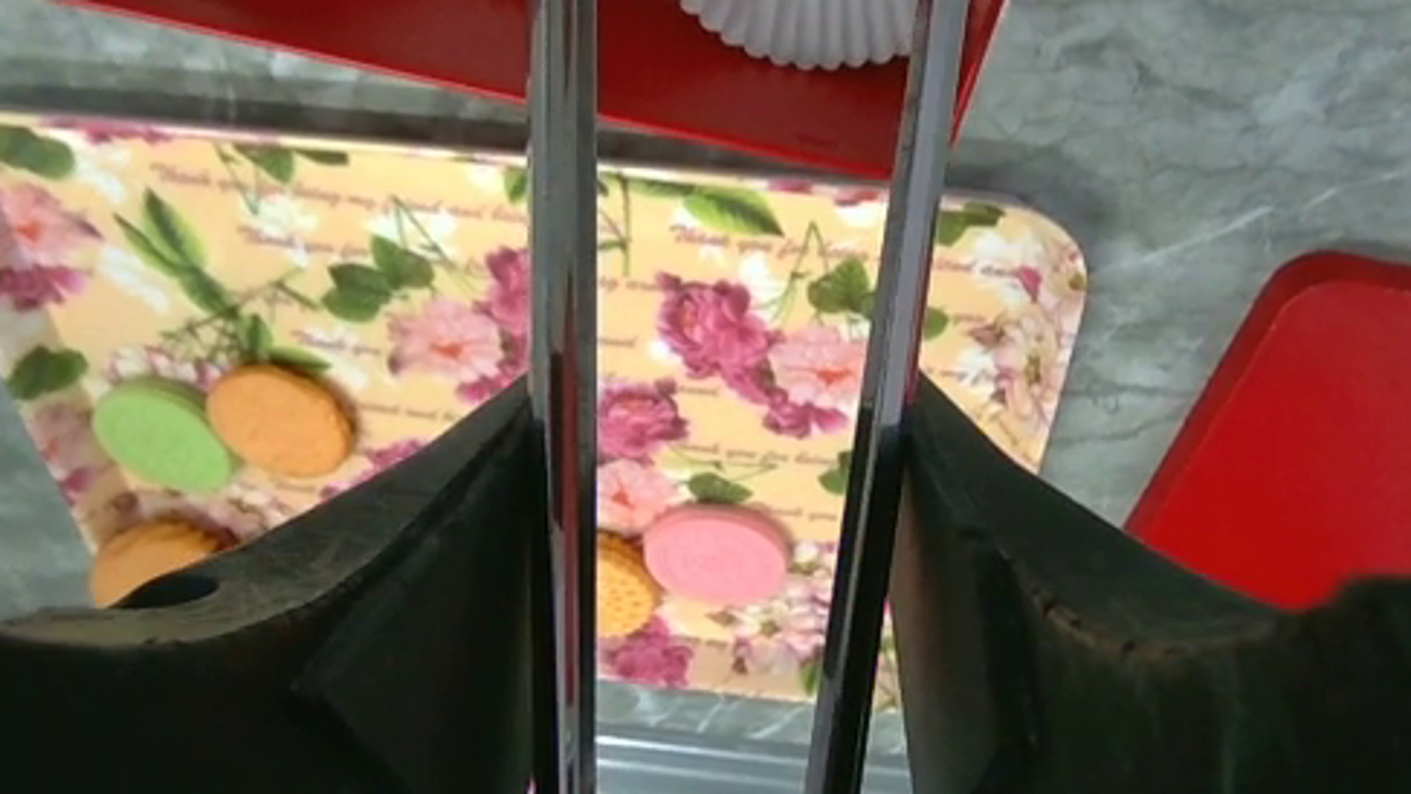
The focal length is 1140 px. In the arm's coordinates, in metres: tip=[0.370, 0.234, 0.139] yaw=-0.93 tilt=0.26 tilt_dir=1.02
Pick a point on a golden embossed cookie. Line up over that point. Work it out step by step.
Golden embossed cookie: at (149, 552)
Going straight down, the gripper lands at: (780, 114)
Offset right in the image ≈ -0.208 m
Offset up in the image ≈ -0.192 m
Image right, in the arm's axes = (cos(yaw), sin(yaw)) = (cos(-0.93), sin(-0.93)) = (0.598, -0.802)
Image up, in the arm's axes = (-sin(yaw), cos(yaw)) = (0.802, 0.598)
Move = offset right × image right + offset up × image up = -0.208 × (0.598, -0.802) + (-0.192) × (0.802, 0.598) = (-0.278, 0.052) m
New position = tip + move = (0.370, 0.234) + (-0.278, 0.052) = (0.092, 0.286) m
Length of the move = √((-0.278)² + 0.052²) = 0.283 m
Lined up before the move (within 0.02 m)? 0.283 ≥ 0.02, so no
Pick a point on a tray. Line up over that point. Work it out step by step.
Tray: at (117, 250)
Going straight down, the gripper lands at: (780, 114)
Offset right in the image ≈ -0.188 m
Offset up in the image ≈ -0.081 m
Image right, in the arm's axes = (cos(yaw), sin(yaw)) = (cos(-0.93), sin(-0.93)) = (0.598, -0.802)
Image up, in the arm's axes = (-sin(yaw), cos(yaw)) = (0.802, 0.598)
Move = offset right × image right + offset up × image up = -0.188 × (0.598, -0.802) + (-0.081) × (0.802, 0.598) = (-0.177, 0.102) m
New position = tip + move = (0.370, 0.234) + (-0.177, 0.102) = (0.193, 0.336) m
Length of the move = √((-0.177)² + 0.102²) = 0.204 m
Lined up before the move (within 0.02 m)? 0.204 ≥ 0.02, so no
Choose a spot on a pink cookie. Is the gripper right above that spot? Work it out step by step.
Pink cookie: at (722, 554)
Going straight down, the gripper lands at: (780, 114)
Offset right in the image ≈ -0.023 m
Offset up in the image ≈ -0.183 m
Image right, in the arm's axes = (cos(yaw), sin(yaw)) = (cos(-0.93), sin(-0.93)) = (0.598, -0.802)
Image up, in the arm's axes = (-sin(yaw), cos(yaw)) = (0.802, 0.598)
Move = offset right × image right + offset up × image up = -0.023 × (0.598, -0.802) + (-0.183) × (0.802, 0.598) = (-0.161, -0.091) m
New position = tip + move = (0.370, 0.234) + (-0.161, -0.091) = (0.209, 0.143) m
Length of the move = √((-0.161)² + (-0.091)²) = 0.185 m
Lined up (within 0.02 m)? 0.185 ≥ 0.02, so no
